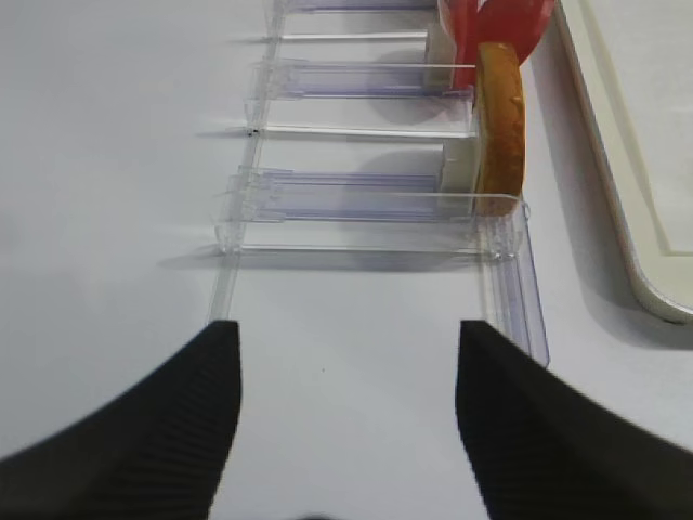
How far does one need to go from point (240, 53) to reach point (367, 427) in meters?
0.319

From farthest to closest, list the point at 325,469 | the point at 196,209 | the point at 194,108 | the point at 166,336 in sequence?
the point at 194,108
the point at 196,209
the point at 166,336
the point at 325,469

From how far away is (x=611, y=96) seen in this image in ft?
1.288

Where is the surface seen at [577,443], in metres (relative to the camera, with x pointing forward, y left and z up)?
(0.069, -0.030, -0.027)

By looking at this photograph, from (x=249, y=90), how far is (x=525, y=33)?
0.206 metres

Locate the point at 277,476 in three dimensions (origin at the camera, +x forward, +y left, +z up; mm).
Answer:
(258, 34, -116)

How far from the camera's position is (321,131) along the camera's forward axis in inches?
15.35

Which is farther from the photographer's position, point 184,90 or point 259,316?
point 184,90

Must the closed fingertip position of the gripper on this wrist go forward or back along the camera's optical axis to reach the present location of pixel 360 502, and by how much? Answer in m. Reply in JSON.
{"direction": "forward", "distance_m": 0.129}

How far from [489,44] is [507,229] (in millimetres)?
112

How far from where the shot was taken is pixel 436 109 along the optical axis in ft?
1.304

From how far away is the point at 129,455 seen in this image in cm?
6.6

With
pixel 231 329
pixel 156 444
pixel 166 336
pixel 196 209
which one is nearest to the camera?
pixel 156 444

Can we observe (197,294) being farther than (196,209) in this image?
No

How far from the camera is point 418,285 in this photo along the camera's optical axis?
0.315 meters

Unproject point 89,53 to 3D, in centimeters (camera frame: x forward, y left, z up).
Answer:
(45.2, 21.8, 15.3)

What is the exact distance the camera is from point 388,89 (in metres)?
0.412

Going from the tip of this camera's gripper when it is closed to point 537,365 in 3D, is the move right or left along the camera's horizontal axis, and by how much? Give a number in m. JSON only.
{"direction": "right", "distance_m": 0.032}

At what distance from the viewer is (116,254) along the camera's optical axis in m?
0.335

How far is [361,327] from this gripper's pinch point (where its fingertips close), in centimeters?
18.1

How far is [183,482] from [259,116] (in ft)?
1.130

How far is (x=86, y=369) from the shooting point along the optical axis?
0.293m

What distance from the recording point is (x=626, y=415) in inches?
10.56

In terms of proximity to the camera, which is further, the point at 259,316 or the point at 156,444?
the point at 259,316

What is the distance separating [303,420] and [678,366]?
0.651 feet

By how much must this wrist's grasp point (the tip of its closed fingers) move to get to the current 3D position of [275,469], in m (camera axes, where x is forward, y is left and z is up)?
(0.139, 0.036, -0.086)

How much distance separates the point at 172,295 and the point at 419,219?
6.27 inches
